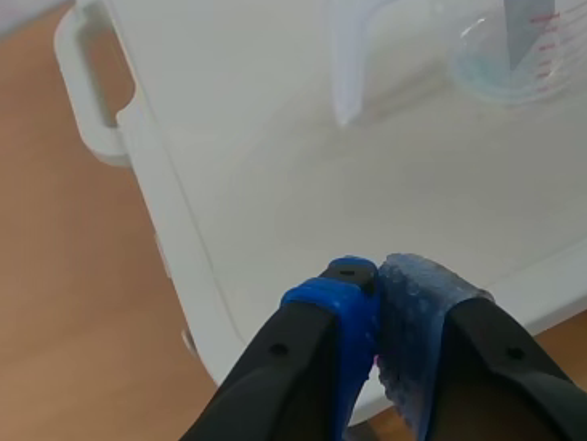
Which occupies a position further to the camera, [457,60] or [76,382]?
[76,382]

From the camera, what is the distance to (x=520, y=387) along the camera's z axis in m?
0.079

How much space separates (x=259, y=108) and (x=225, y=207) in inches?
2.50

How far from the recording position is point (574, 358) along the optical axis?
453 mm

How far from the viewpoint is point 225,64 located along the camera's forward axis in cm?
37.6

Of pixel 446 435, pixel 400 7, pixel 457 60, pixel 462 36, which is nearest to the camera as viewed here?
pixel 446 435

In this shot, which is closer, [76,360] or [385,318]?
[385,318]

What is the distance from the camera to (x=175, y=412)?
0.520 metres

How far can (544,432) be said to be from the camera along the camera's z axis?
71 mm

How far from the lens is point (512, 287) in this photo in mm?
271

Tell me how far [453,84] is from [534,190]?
75 mm

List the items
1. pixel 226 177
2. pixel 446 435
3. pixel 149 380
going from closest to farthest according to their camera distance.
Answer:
pixel 446 435 → pixel 226 177 → pixel 149 380

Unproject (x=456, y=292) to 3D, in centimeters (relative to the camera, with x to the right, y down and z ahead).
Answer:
(2.8, 1.2, 10.6)

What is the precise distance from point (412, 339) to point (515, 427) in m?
0.034

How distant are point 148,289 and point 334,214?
32.0 cm

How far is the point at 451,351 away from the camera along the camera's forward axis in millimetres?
99

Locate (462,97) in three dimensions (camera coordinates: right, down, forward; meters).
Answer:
(0.086, -0.063, 0.323)

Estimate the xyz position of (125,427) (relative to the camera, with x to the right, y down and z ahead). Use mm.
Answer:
(-141, 175, 527)

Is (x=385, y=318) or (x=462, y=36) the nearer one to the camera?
(x=385, y=318)

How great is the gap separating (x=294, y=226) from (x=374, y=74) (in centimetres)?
9.8

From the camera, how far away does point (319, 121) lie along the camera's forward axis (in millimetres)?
339

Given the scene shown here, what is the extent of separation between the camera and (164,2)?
41.5cm

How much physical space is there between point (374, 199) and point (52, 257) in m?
0.427
